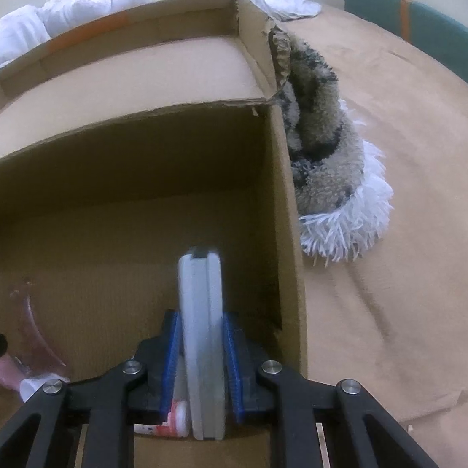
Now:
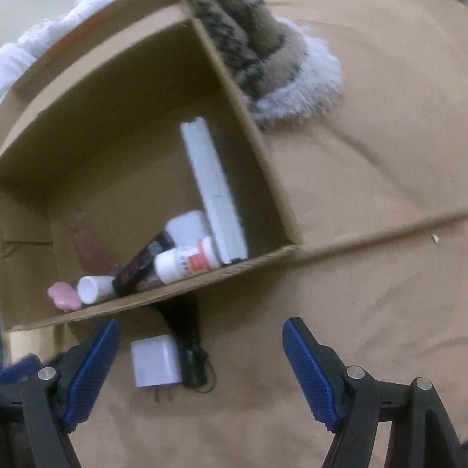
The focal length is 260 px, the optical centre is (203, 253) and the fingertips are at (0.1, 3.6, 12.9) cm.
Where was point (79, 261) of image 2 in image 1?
[21, 339]
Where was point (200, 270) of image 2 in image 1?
[165, 435]
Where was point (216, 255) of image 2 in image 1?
[188, 424]
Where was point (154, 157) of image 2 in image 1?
[136, 256]
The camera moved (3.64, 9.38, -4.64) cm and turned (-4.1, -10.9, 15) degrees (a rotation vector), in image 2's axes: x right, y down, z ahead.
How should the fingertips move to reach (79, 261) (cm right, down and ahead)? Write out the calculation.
In image 1: (21, 339)
Lens distortion: too large to triangulate
Depth ≈ 28.3 cm
Right of the camera ≈ -14.6 cm
Down from the camera ≈ 1.0 cm
From the fingertips = (right, down, depth) − fingertips = (-14.6, 1.0, 28.3) − (0.1, 3.6, 12.9) = (-14.7, -2.6, 15.4) cm
Would closing now pinch that exact spot? no
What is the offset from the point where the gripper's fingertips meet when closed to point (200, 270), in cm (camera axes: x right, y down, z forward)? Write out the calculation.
In image 1: (165, 435)
Lens distortion: too large to triangulate
Depth ≈ 19.0 cm
Right of the camera = (x − centre x) × depth / focal length = (200 − 203) × 19.0 / 260 = -0.2 cm
Down from the camera = (y − centre y) × depth / focal length = (270 − 253) × 19.0 / 260 = 1.2 cm
From the fingertips = (right, down, depth) − fingertips = (-0.2, 1.2, 19.0) − (0.1, 3.6, 12.9) = (-0.3, -2.4, 6.1) cm
Would closing now pinch that exact spot? no
